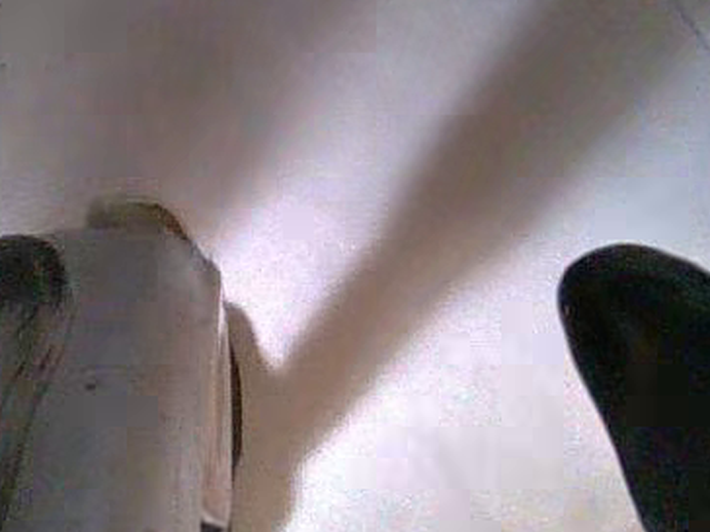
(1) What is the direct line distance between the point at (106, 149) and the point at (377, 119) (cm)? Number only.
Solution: 20.0
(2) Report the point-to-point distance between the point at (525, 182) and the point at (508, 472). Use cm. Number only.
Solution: 21.5
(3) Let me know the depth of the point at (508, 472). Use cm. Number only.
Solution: 61.8
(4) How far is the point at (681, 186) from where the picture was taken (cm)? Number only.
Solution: 61.4
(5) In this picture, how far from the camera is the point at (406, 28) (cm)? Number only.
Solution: 57.3
